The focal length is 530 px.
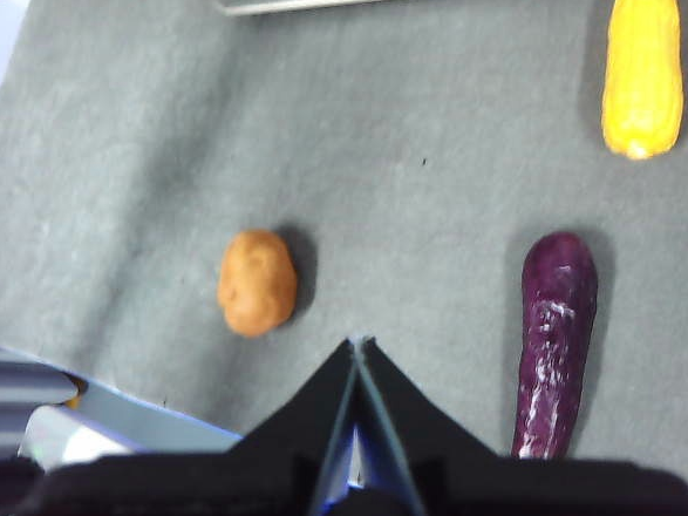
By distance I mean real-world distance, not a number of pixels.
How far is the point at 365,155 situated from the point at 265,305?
0.511 ft

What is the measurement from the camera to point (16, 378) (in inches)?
64.88

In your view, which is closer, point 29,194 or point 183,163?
point 183,163

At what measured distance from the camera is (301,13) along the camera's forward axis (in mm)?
542

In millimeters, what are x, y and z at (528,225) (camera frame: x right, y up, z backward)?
(131, 23, -373)

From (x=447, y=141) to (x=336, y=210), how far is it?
0.367ft

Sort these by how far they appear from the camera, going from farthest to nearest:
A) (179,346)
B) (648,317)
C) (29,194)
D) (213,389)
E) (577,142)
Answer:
(29,194) → (179,346) → (213,389) → (577,142) → (648,317)

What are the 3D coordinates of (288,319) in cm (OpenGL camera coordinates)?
(-4.8, -5.4, -46.5)

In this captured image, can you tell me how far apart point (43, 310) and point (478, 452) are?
0.69 metres

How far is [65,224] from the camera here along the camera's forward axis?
676mm

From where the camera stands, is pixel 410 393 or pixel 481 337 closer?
pixel 410 393

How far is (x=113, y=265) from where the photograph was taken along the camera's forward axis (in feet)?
1.99

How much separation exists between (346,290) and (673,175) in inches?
9.78

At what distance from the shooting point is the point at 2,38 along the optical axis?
2.967ft

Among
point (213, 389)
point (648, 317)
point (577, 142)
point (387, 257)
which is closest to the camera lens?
point (648, 317)

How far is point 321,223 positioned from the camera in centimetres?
46.9

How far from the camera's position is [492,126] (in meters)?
0.40

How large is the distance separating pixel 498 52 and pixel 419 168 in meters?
0.11

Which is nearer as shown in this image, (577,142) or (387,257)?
(577,142)

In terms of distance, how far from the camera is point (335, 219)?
18.21 inches

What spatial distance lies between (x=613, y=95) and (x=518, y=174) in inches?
3.22

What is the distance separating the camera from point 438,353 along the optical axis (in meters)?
0.39

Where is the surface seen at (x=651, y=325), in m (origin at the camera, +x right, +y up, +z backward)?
(0.189, -0.041, -0.321)
